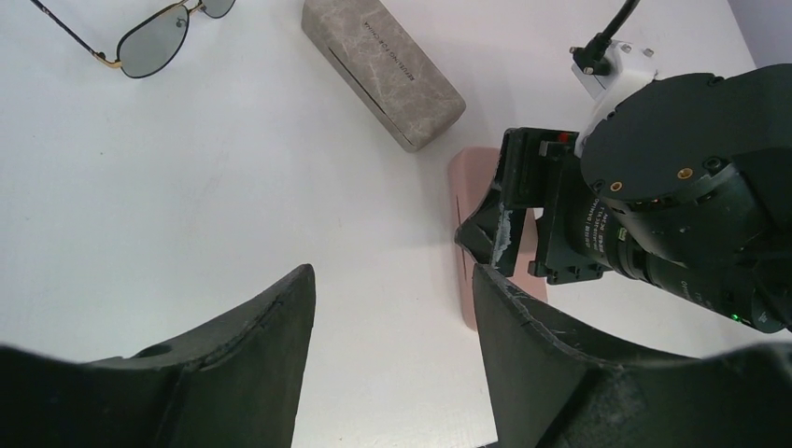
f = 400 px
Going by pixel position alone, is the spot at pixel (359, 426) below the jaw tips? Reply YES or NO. YES
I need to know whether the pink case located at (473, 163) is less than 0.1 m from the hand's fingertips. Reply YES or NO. NO
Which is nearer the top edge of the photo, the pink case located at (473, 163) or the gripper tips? the pink case located at (473, 163)
